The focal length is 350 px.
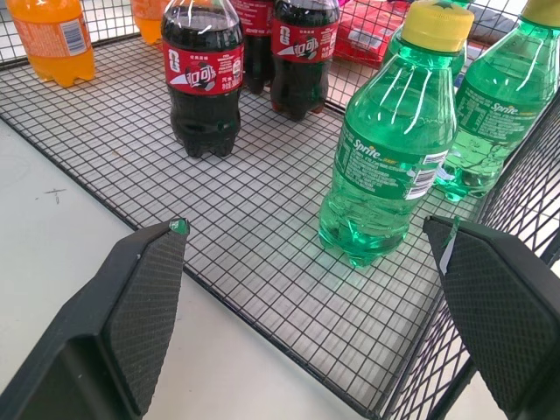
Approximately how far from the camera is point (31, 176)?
0.924 feet

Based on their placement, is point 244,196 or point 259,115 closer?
point 244,196

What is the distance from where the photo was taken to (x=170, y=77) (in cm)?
26.3

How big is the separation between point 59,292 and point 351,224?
189 mm

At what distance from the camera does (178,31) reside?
0.801ft

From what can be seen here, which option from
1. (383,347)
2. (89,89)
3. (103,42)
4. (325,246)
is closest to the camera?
(383,347)

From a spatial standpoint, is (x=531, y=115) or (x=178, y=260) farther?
(x=531, y=115)

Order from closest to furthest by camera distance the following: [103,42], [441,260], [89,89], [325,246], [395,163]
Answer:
[441,260], [395,163], [325,246], [89,89], [103,42]

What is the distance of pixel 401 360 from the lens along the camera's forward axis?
0.690ft

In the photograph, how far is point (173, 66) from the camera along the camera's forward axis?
25.7 cm

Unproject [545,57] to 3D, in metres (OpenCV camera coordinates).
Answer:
(0.180, -0.102, 0.230)

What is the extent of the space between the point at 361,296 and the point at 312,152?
0.164 meters

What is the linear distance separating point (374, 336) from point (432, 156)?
11.8cm

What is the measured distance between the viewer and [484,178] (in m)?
0.287

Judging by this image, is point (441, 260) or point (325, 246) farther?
point (325, 246)

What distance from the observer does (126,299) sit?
6.3 centimetres

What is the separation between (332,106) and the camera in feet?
1.358

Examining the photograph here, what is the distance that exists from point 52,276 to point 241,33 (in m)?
0.219

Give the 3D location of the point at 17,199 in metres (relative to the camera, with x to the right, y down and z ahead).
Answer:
(-0.199, -0.008, 0.262)

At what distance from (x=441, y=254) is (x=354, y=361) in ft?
0.451

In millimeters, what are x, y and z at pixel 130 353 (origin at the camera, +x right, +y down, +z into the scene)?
(-27, 27, 65)

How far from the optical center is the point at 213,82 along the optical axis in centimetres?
26.2

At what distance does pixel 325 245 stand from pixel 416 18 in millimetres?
158
